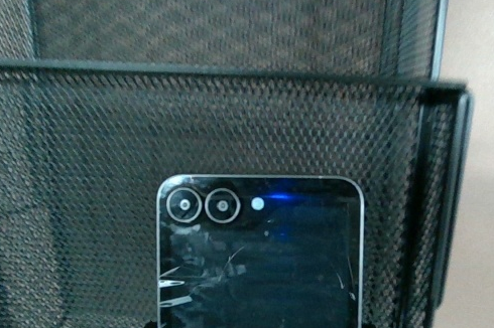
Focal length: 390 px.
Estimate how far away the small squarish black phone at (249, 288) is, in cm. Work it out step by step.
True size ≈ 7.6 cm
Edge pixels: (158, 287), (362, 290)
Apparent size = √((362 - 158)² + (290 - 287)²) = 204 px
Distance = focal length · true size / apparent size = 390 · 7.6 / 204 = 14.5 cm
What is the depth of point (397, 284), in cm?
16.6
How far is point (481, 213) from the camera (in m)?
0.283
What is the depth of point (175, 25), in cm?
25.9
